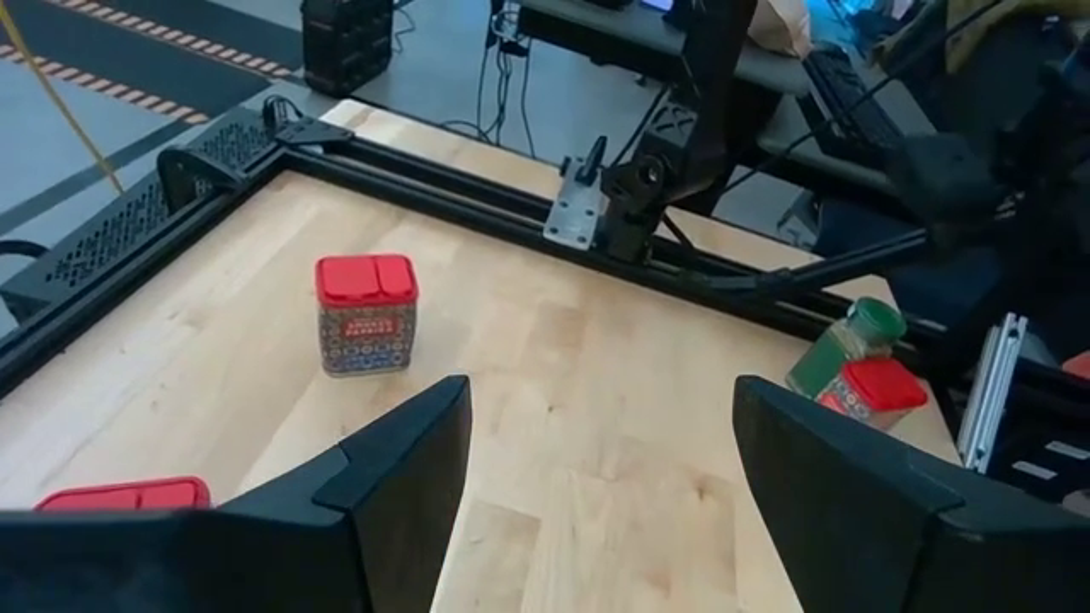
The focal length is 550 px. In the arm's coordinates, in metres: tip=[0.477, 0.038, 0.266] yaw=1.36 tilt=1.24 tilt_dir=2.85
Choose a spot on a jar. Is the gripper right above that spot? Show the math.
Jar: pixel (859, 332)
Spot straight below the gripper: below the image
Gap right in the image ≈ 0.291 m
Gap up in the image ≈ 0.269 m
Image right, in the arm's axes = (cos(yaw), sin(yaw)) = (cos(1.36), sin(1.36)) = (0.209, 0.978)
Image up, in the arm's axes = (-sin(yaw), cos(yaw)) = (-0.978, 0.209)
Move = gap right * image right + gap up * image up = 0.291 * (0.209, 0.978) + 0.269 * (-0.978, 0.209) = (-0.202, 0.341) m
New position = tip + move = (0.477, 0.038) + (-0.202, 0.341) = (0.275, 0.379) m
Distance to move = sqrt((-0.202)^2 + 0.341^2) = 0.396 m
Lined up (within 0.02 m)? 0.396 >= 0.02, so no
